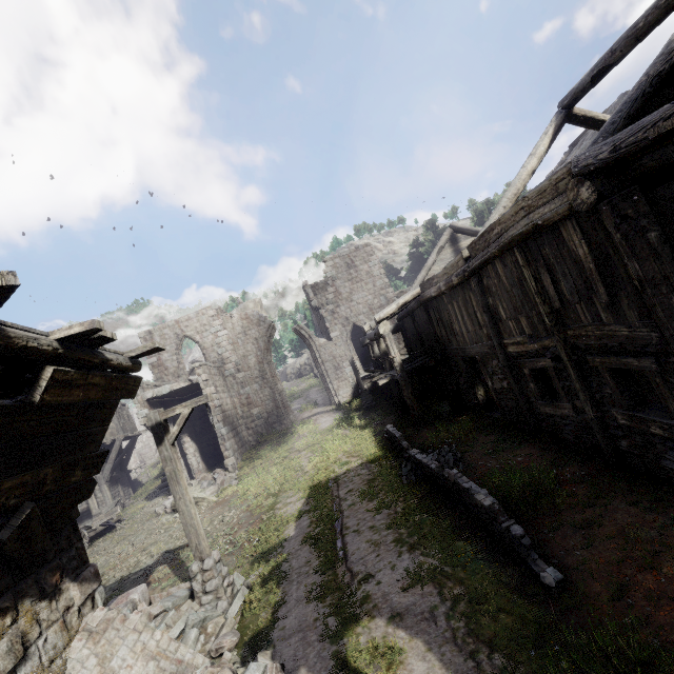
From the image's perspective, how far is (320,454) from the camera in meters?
14.9

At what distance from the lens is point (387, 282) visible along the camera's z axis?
27094mm

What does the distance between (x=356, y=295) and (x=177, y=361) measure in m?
14.3

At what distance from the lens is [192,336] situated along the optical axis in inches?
976

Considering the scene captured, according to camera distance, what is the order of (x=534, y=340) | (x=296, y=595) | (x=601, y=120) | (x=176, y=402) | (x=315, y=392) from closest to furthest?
1. (x=296, y=595)
2. (x=534, y=340)
3. (x=601, y=120)
4. (x=176, y=402)
5. (x=315, y=392)

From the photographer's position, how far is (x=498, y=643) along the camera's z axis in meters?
4.43

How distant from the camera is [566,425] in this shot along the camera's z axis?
827cm

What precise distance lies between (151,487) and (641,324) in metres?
32.6

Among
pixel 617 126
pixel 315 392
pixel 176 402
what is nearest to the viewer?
pixel 617 126

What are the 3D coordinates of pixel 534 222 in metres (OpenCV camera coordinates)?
(4.04, -2.34, 6.90)

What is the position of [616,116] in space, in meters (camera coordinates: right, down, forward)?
(4.70, -3.71, 5.66)

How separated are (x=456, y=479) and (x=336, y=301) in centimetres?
2019

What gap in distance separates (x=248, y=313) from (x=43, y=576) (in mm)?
21444

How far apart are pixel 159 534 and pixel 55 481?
11.5 meters

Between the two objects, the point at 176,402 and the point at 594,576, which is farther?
the point at 176,402

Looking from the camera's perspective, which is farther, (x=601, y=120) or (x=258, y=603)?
(x=601, y=120)

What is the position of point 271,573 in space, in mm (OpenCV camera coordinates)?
(-1534, 5511, 7855)

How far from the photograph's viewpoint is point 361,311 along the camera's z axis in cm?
2658

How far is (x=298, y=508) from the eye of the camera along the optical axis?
10.8 meters

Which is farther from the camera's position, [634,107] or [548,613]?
[634,107]

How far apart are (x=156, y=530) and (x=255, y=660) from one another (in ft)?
38.6

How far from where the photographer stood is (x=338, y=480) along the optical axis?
11930 millimetres

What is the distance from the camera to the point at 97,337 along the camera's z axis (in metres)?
4.89
